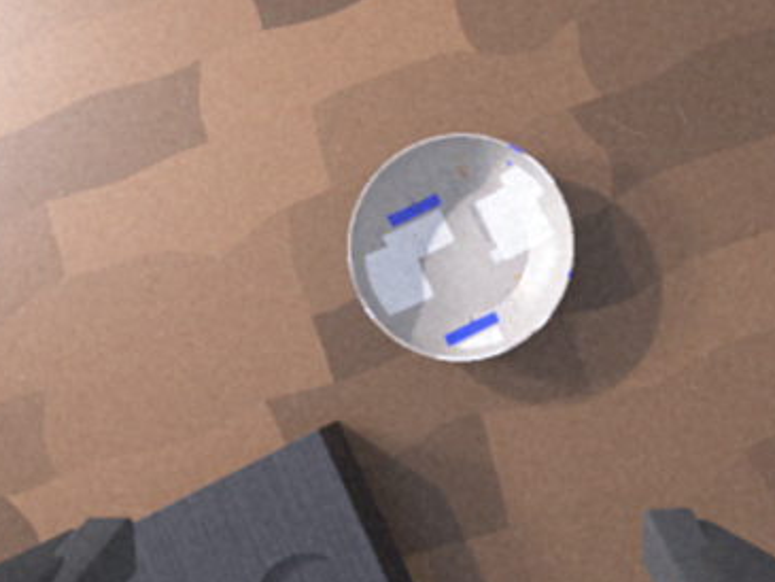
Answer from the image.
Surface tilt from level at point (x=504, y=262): 0 degrees
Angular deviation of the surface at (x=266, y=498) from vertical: 90 degrees
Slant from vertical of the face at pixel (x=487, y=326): 60 degrees
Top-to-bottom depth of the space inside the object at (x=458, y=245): 1in
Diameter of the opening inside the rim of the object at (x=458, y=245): 4in
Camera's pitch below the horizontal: 79 degrees
